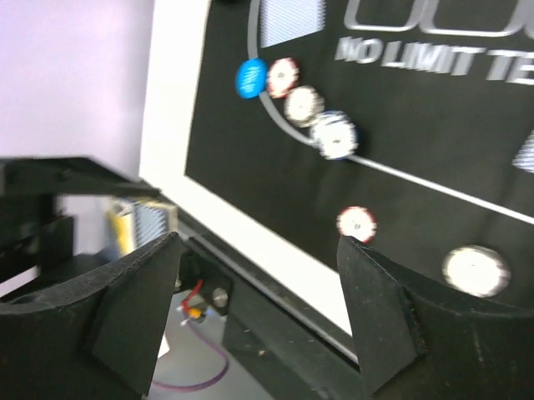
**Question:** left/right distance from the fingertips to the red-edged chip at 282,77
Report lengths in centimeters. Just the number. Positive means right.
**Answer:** 2.3

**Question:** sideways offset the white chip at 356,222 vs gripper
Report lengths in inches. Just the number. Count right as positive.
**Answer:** 3.9

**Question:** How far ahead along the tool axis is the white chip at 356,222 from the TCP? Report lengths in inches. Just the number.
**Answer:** 4.8

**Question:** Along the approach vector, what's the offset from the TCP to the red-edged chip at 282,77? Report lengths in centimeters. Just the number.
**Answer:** 28.2

